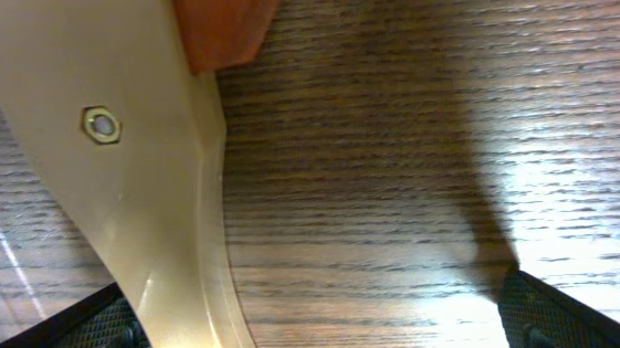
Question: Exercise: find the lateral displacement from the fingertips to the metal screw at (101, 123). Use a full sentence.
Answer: I need to move sideways to line up with the metal screw at (101, 123), and the move is 4.2 cm left.

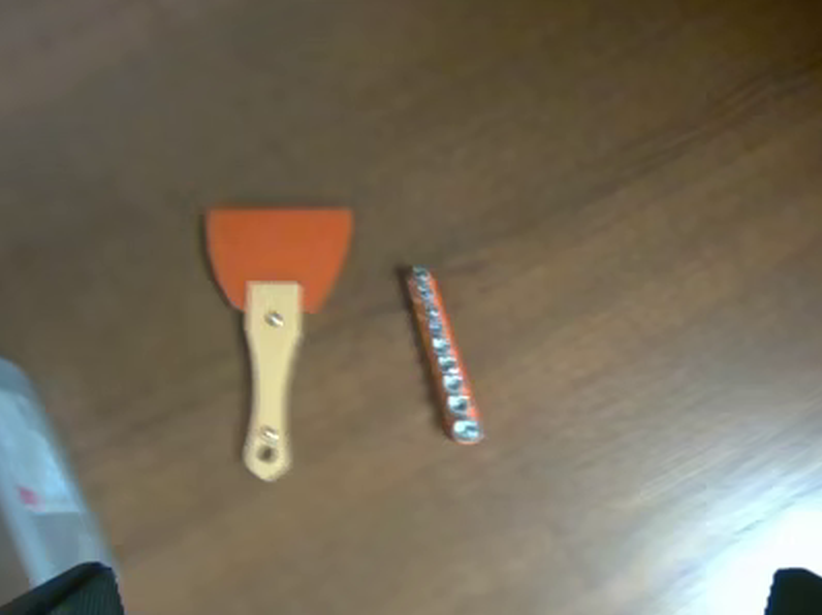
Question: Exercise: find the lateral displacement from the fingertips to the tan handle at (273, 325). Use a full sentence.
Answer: I need to move sideways to line up with the tan handle at (273, 325), and the move is 10.9 cm left.

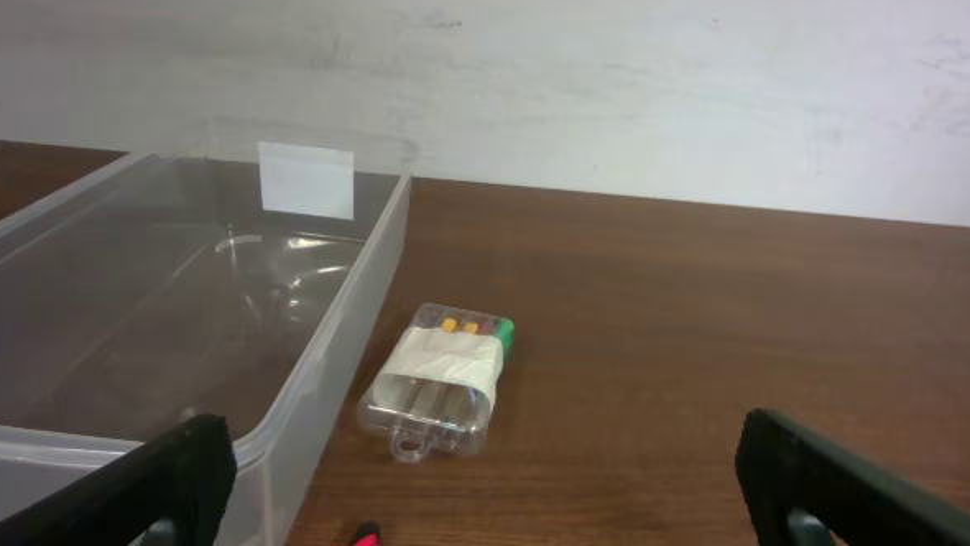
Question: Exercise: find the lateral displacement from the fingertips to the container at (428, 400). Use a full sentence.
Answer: I need to move sideways to line up with the container at (428, 400), and the move is 3.7 cm left.

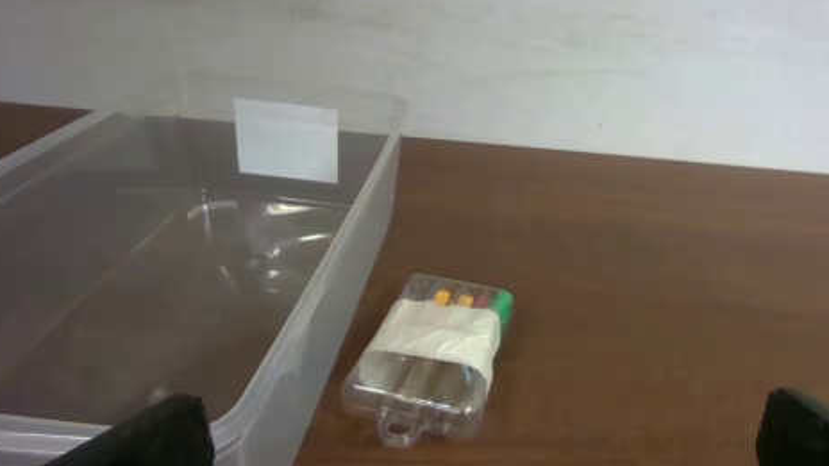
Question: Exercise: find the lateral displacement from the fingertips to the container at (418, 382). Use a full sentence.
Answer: I need to move sideways to line up with the container at (418, 382), and the move is 3.9 cm left.

